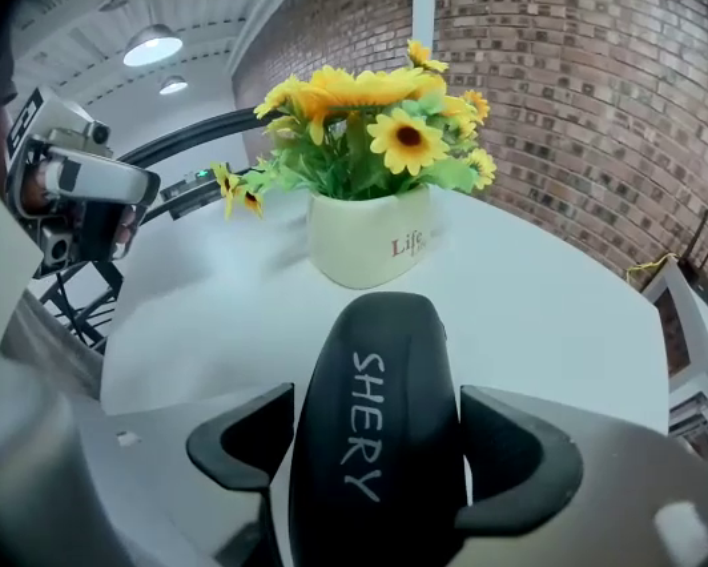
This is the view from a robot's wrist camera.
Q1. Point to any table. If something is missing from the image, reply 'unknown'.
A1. 544,312

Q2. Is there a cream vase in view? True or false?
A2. True

